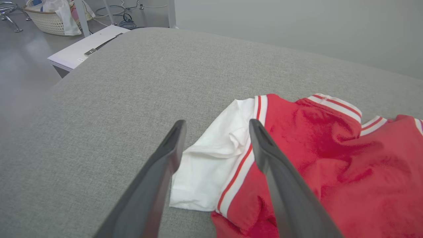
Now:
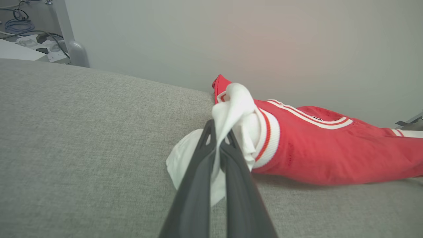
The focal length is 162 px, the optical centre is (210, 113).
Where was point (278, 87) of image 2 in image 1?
[322, 43]
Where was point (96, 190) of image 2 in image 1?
[214, 63]
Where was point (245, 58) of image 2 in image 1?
[290, 20]
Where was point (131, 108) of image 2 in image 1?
[220, 41]
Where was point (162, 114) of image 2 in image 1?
[235, 44]
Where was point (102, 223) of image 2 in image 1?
[219, 71]
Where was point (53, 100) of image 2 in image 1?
[185, 39]
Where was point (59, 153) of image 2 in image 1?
[196, 53]
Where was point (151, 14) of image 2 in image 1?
out of view
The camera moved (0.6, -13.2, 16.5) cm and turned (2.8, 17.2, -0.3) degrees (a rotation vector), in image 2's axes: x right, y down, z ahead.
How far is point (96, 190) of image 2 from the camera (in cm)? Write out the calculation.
Match in image 1: (214, 63)
Lens distortion: small
Corrected for the turn = (214, 63) rotated by (-2.8, -17.2, 0.3) degrees = (165, 70)
Disparity in y = 70 − 190 = -120 px
Pixels from centre = 70 − 113 = -43 px
Depth = (focal length × move down − pixels from centre × move ahead) ÷ disparity = (162 × (-13.2) − (-43) × 16.5) ÷ (-120) = (-2138.4 − (-709.5)) ÷ (-120) = -1428.9 ÷ (-120) = 11.9 cm
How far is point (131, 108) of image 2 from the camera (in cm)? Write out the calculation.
Match in image 1: (220, 41)
Lens distortion: small
Corrected for the turn = (220, 41) rotated by (-2.8, -17.2, 0.3) degrees = (171, 48)
Disparity in y = 48 − 108 = -60 px
Pixels from centre = 48 − 113 = -65 px
Depth = (focal length × move down − pixels from centre × move ahead) ÷ disparity = (162 × (-13.2) − (-65) × 16.5) ÷ (-60) = (-2138.4 − (-1072.5)) ÷ (-60) = -1065.9 ÷ (-60) = 17.8 cm
